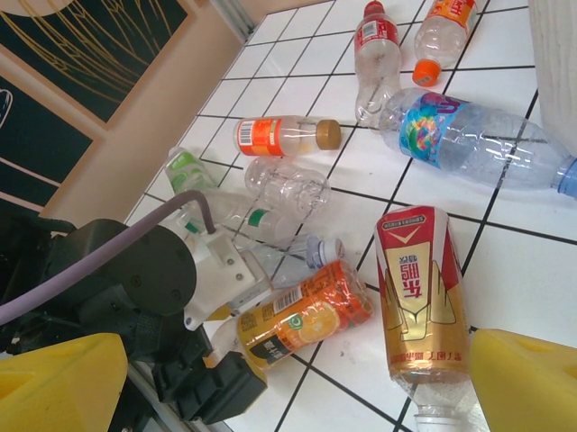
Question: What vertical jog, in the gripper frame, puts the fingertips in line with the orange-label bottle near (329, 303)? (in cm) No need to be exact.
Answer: The gripper's vertical error to the orange-label bottle near (329, 303), expressed in its own frame, is 13cm down.

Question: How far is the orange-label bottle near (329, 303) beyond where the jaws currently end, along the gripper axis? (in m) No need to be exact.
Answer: The along-axis distance from the fingertips to the orange-label bottle near (329, 303) works out to 0.18m.

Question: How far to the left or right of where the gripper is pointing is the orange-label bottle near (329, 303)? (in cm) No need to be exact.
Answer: The left-right offset of the orange-label bottle near (329, 303) with respect to the end effector is 3cm to the right.

